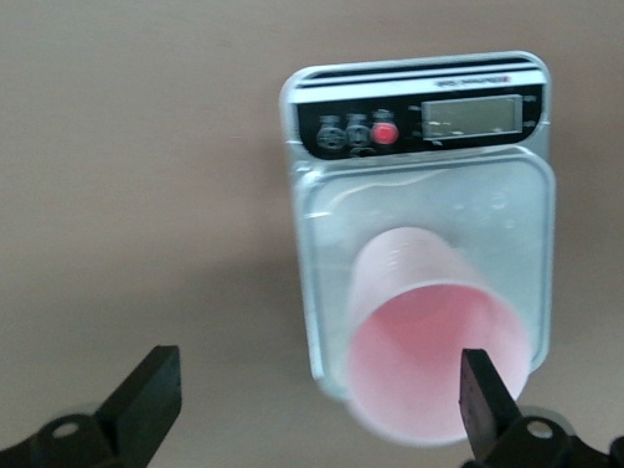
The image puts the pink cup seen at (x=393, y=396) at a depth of 21 centimetres.
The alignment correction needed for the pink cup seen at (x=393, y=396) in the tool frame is 3 centimetres right and 4 centimetres down.
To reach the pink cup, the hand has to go right.
